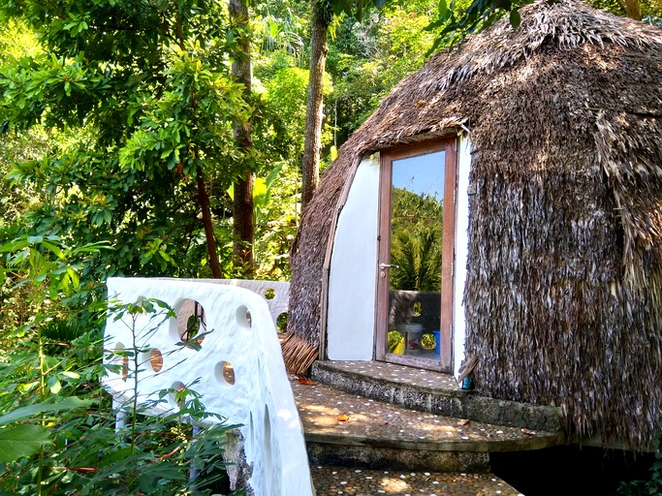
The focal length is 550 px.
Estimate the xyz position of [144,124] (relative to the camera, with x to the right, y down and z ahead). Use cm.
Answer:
(-199, -132, 585)

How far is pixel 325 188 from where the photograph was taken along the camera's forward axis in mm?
5977

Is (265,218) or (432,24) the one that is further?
(265,218)

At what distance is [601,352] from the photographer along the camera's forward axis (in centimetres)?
368

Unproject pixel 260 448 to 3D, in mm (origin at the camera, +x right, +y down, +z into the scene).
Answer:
(-383, 1083, 2955)

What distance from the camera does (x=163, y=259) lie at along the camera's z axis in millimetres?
6051

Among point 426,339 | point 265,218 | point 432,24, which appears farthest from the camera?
point 265,218

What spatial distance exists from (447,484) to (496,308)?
135cm

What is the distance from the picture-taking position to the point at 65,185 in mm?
6199

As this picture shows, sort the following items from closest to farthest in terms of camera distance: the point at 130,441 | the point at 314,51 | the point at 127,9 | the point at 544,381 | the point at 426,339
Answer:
the point at 130,441, the point at 544,381, the point at 426,339, the point at 127,9, the point at 314,51

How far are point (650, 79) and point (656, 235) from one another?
1.42m

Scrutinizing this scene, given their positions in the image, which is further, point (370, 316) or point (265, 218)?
point (265, 218)

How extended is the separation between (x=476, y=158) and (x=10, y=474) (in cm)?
364

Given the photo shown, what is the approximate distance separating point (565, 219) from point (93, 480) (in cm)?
336

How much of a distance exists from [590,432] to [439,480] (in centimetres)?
119

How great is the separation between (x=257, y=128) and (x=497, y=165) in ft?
15.6

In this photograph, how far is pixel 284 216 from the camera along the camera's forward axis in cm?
1129

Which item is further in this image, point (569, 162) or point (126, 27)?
point (126, 27)

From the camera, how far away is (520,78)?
440 cm

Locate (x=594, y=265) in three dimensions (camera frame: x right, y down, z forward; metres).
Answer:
(1.80, 0.12, 3.73)

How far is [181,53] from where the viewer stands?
239 inches

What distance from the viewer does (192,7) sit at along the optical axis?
246 inches

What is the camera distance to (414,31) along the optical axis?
12.4m
